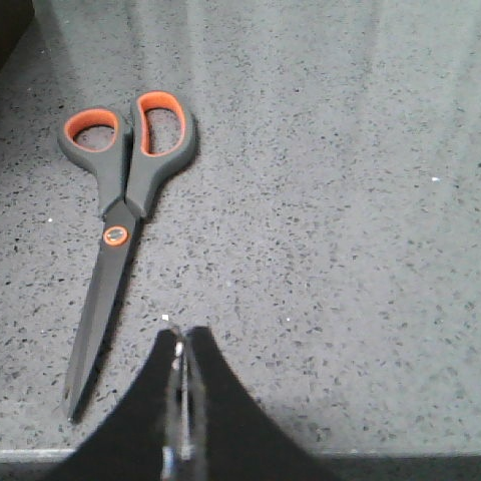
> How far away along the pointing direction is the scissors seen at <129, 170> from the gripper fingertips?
153 mm.
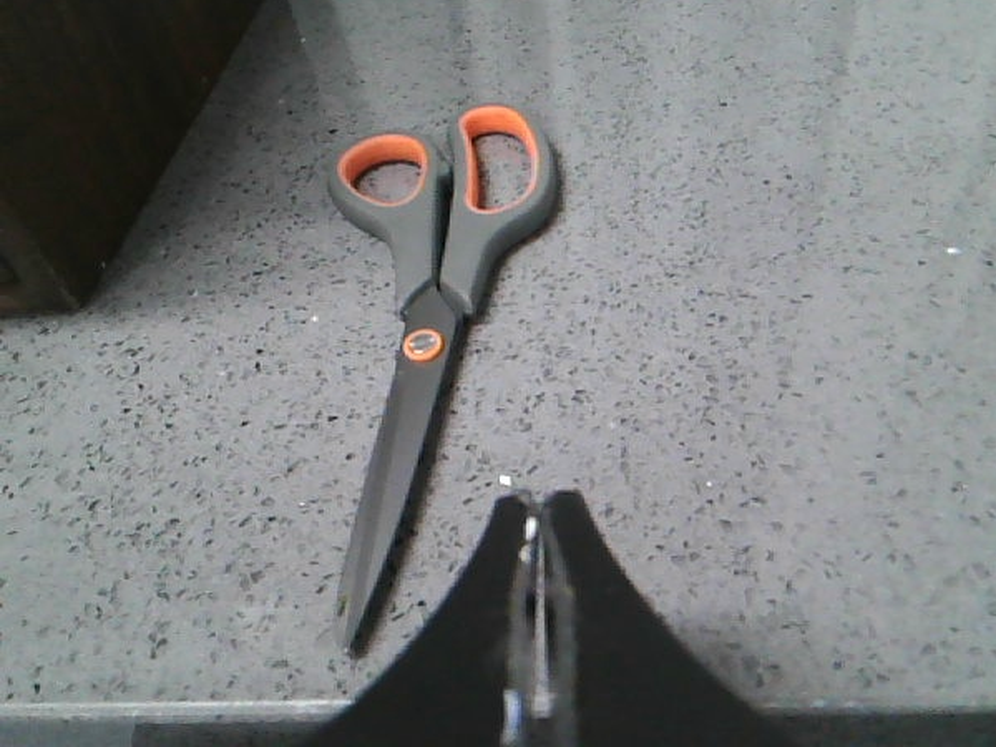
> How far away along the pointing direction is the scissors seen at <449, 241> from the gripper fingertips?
146 mm.
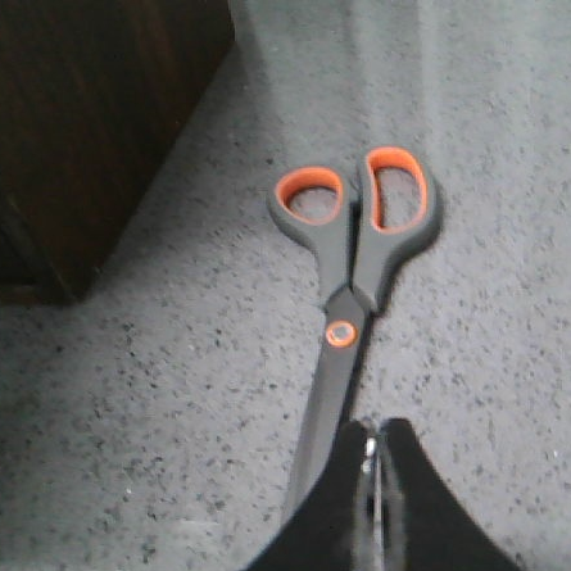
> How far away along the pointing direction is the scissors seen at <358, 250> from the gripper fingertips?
152 mm.
